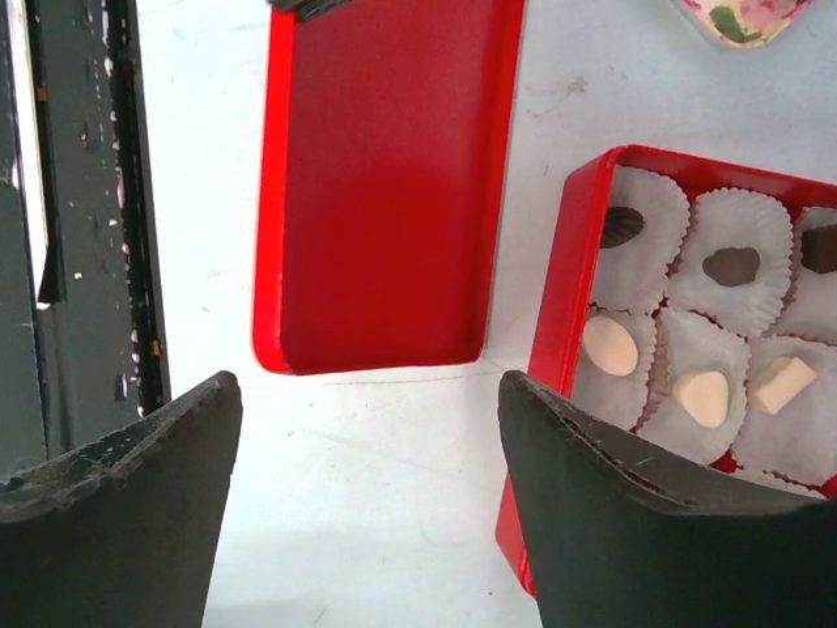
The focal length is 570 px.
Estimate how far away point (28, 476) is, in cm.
8.4
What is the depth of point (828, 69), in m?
0.35
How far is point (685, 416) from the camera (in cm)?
33.8
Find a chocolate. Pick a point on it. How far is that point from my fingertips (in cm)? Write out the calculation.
Where the fingertips would meet: at (367, 382), depth ≈ 14.9 cm
Chocolate: at (828, 242), depth ≈ 33.5 cm
Forward = object depth - fingertip depth = 33.5 - 14.9 = 18.6 cm
Right of the fingertips ≈ 27.6 cm
Down from the fingertips ≈ -6.1 cm
Straight-line distance = sqrt(forward^2 + right^2 + down^2) = sqrt(18.6^2 + 27.6^2 + (-6.1)^2) = 33.8 cm
